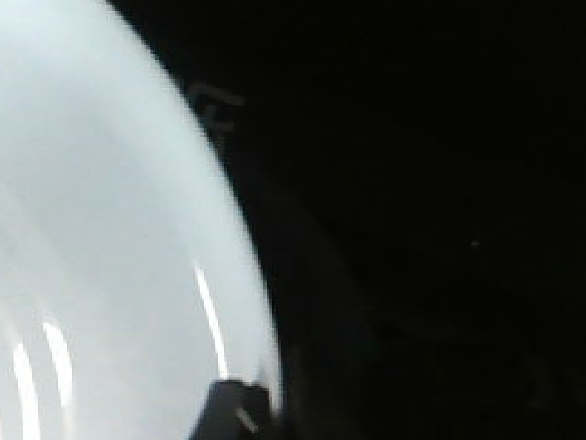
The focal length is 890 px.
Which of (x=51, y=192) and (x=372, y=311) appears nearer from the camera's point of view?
(x=51, y=192)

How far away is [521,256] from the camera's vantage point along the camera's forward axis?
7.22 inches

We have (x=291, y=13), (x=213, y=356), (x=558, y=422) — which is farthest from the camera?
(x=291, y=13)

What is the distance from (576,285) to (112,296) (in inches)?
3.71

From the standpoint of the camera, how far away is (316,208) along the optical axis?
191 mm

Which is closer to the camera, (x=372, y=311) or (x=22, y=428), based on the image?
(x=22, y=428)

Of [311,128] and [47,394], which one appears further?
[311,128]

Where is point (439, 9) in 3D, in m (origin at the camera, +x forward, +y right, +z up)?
(0.195, 0.032, 0.046)

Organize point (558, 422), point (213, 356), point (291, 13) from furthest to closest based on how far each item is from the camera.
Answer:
point (291, 13) → point (558, 422) → point (213, 356)

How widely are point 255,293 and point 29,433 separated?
47mm

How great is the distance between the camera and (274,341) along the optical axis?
122 millimetres

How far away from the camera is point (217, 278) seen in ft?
0.425

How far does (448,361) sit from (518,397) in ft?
0.049

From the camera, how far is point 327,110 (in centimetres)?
19.5

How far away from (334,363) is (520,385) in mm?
37

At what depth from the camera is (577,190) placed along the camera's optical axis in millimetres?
185

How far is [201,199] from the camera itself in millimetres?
132

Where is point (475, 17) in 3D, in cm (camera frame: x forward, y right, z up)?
(19.3, 3.9, 4.4)

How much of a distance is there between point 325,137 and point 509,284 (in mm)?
49

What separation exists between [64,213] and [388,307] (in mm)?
74

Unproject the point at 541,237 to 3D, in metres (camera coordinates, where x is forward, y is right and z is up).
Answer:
(0.184, 0.051, -0.003)

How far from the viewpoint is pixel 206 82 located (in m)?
0.201

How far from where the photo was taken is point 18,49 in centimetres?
14.3
